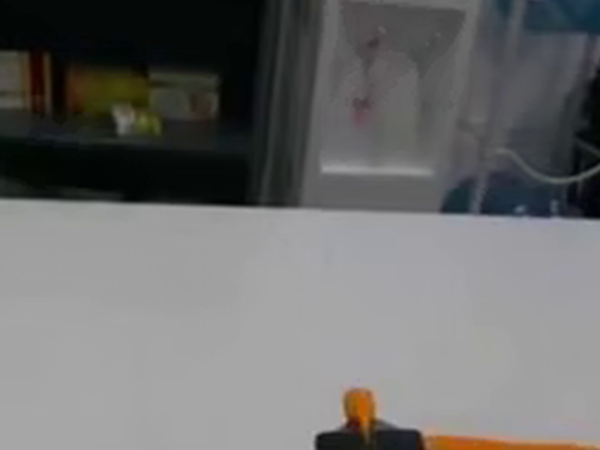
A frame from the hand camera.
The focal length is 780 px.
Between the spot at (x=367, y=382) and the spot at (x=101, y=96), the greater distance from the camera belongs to the spot at (x=101, y=96).
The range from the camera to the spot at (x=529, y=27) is 1.8 m.
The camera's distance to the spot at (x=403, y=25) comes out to 1.4 m.
